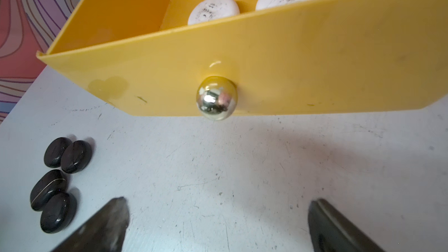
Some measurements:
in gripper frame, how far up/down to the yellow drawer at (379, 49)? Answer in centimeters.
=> up by 7.3 centimeters
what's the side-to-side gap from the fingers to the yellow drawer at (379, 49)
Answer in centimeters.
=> right by 6.1 centimeters
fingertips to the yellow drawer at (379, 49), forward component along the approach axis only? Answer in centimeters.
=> 1.2 centimeters
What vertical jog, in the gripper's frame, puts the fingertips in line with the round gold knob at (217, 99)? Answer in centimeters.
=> up by 4.6 centimeters
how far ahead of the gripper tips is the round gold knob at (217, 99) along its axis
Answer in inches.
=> 1.0 inches
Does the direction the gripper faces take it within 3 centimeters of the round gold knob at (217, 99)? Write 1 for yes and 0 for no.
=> 0
